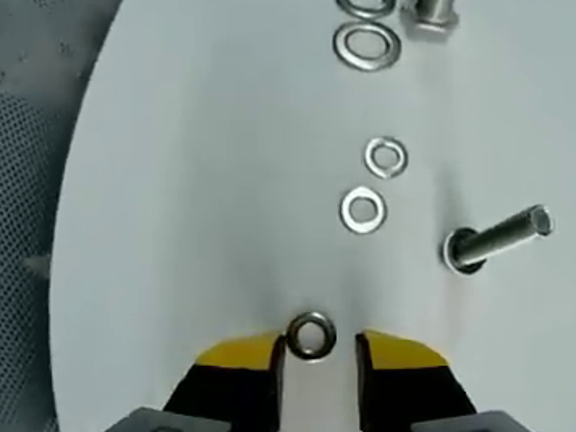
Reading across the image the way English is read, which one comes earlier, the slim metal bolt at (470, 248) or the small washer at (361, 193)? the small washer
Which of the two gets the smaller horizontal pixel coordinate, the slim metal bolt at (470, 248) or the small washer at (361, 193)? the small washer
